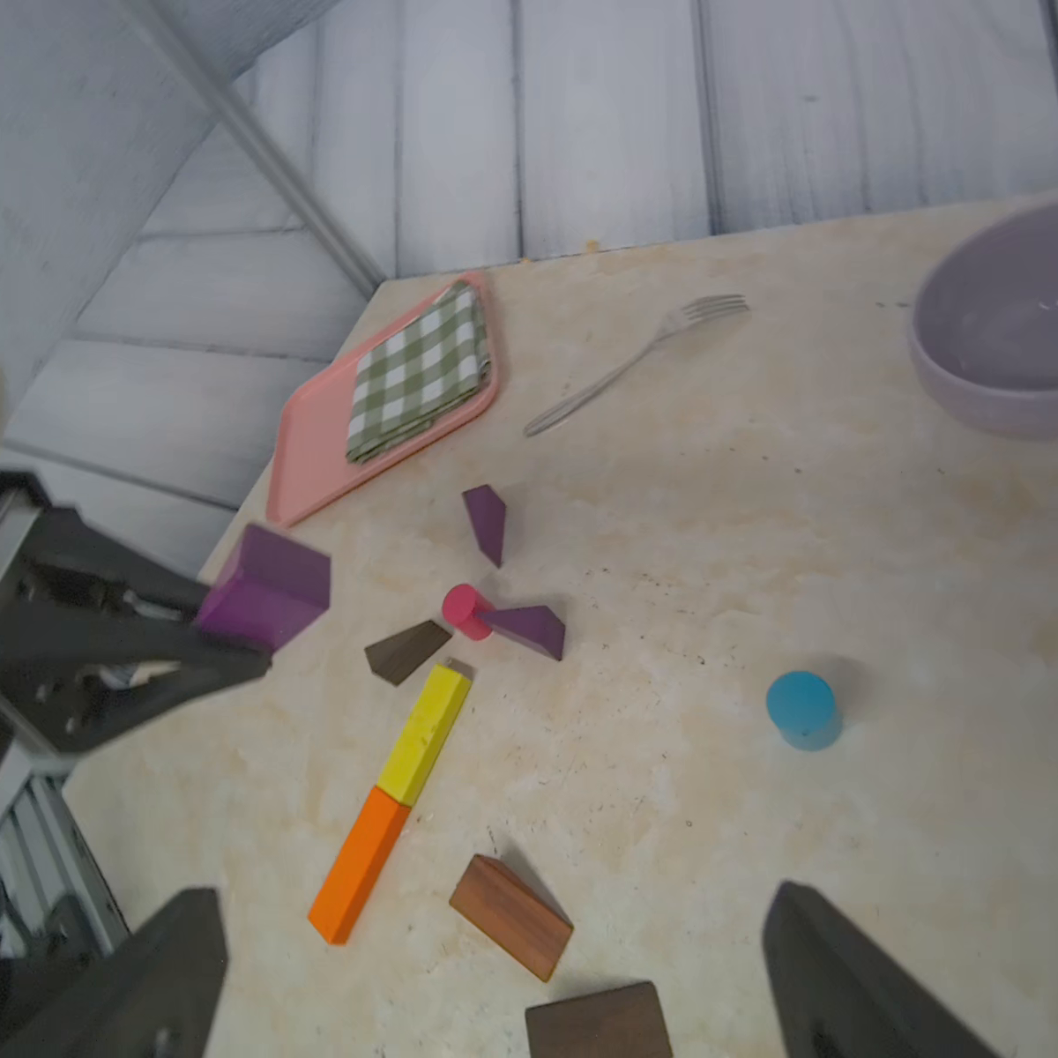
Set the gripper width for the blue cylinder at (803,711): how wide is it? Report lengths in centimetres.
Approx. 2.8cm.
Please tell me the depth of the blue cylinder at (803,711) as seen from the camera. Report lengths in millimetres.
Approx. 273mm.
